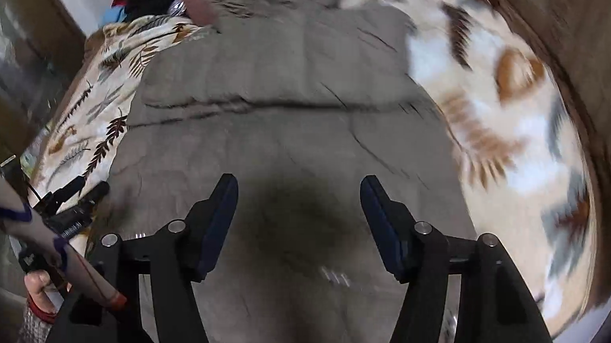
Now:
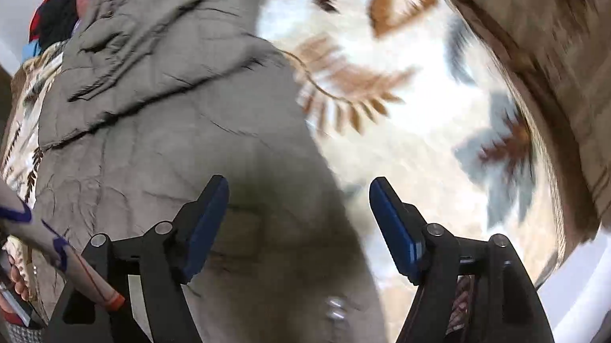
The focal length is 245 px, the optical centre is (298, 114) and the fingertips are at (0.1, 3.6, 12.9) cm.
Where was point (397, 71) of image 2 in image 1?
[513, 139]
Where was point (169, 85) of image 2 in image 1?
[323, 98]
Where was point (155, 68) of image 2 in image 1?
[310, 73]
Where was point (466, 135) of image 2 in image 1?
[551, 202]
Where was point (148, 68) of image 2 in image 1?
[301, 69]
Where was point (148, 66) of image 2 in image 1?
[302, 67]
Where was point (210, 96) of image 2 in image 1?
[368, 128]
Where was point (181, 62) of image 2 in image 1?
[341, 79]
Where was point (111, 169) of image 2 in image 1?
[234, 165]
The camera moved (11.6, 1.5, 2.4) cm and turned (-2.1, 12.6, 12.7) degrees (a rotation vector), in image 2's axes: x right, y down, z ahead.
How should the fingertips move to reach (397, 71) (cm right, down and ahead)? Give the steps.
Same point in image 1: (513, 139)
Lens distortion: too large to triangulate
Estimated depth ≈ 26.2 cm
Right of the camera ≈ 11.3 cm
Down from the camera ≈ -5.0 cm
From the fingertips = (right, down, depth) − fingertips = (11.3, -5.0, 26.2) − (0.1, 3.6, 12.9) = (11.2, -8.6, 13.3) cm
If I closed now, would that point be between the fingertips? no
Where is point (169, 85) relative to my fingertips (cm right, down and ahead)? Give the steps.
Same point in image 1: (323, 98)
Lens distortion: too large to triangulate
Estimated depth ≈ 24.6 cm
Right of the camera ≈ -14.5 cm
Down from the camera ≈ -3.2 cm
From the fingertips = (right, down, depth) − fingertips = (-14.5, -3.2, 24.6) − (0.1, 3.6, 12.9) = (-14.6, -6.8, 11.7) cm
If I closed now, would that point be between the fingertips? no
